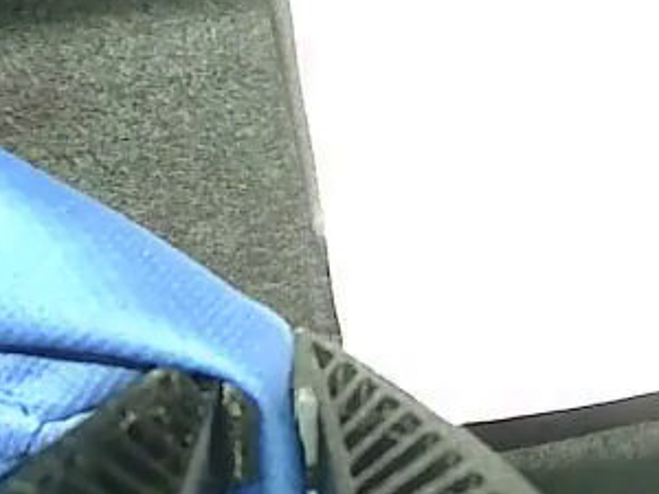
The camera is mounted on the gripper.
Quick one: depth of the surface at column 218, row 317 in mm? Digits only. 136
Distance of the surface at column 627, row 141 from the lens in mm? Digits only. 216
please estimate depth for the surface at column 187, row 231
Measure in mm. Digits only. 225
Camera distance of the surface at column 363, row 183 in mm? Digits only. 216
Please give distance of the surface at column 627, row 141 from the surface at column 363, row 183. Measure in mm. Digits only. 57
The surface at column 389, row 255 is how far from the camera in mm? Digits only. 217
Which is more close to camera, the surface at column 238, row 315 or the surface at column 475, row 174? surface at column 238, row 315
